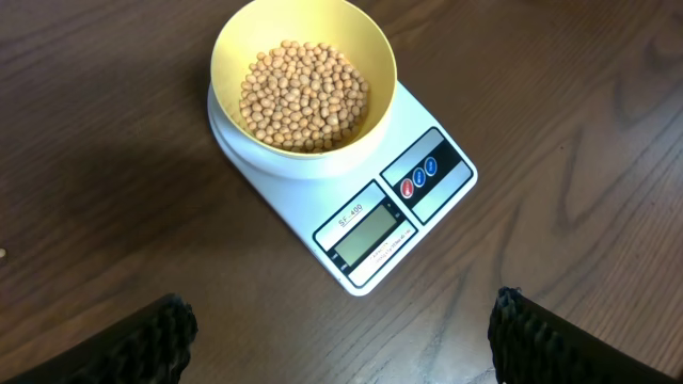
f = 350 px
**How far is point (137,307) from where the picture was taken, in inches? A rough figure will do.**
The depth is 10 inches.

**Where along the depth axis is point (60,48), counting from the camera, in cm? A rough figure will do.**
It's 29 centimeters away.

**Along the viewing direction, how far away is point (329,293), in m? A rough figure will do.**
It's about 0.27 meters away.

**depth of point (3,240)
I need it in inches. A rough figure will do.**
Its depth is about 10 inches.

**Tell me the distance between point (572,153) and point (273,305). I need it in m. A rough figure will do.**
Around 0.31 meters.

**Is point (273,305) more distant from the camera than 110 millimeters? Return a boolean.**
true

